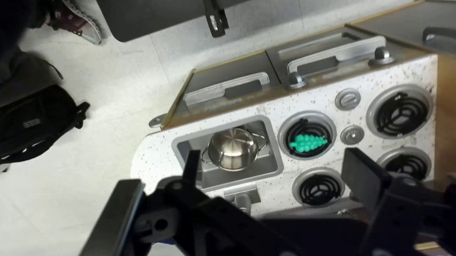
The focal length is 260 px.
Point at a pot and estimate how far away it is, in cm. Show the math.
Position in the image: (233, 149)
Endpoints: (209, 141), (257, 157)
Apparent size = √((257 − 209)² + (157 − 141)²) = 51 px
True size ≈ 13.1 cm
Depth = focal length × true size ÷ apparent size = 260 × 13.1 ÷ 51 = 66.8 cm
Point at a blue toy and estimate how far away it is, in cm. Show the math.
Position in the image: (308, 143)
Endpoints: (289, 145), (327, 140)
Apparent size = √((327 − 289)² + (145 − 140)²) = 38 px
True size ≈ 8.7 cm
Depth = focal length × true size ÷ apparent size = 260 × 8.7 ÷ 38 = 59.5 cm
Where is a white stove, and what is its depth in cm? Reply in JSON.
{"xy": [281, 192], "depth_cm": 72.8}
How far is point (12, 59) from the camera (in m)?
1.102
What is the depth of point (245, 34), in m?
1.089
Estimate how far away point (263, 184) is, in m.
0.717
